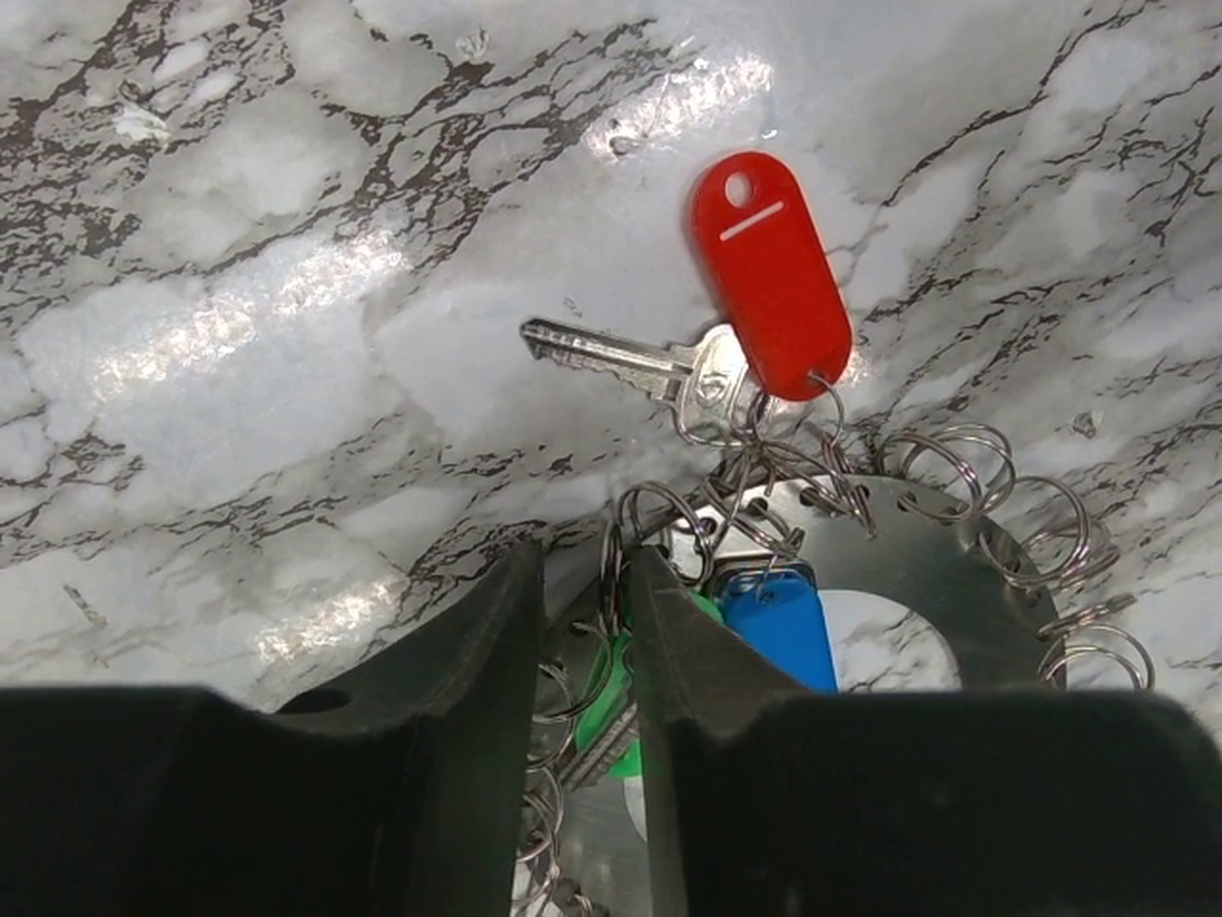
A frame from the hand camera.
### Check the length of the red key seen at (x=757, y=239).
0.048 m

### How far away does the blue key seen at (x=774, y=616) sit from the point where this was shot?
0.156 m

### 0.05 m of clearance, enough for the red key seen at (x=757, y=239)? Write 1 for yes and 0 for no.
1

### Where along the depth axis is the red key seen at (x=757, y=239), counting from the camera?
0.138 m

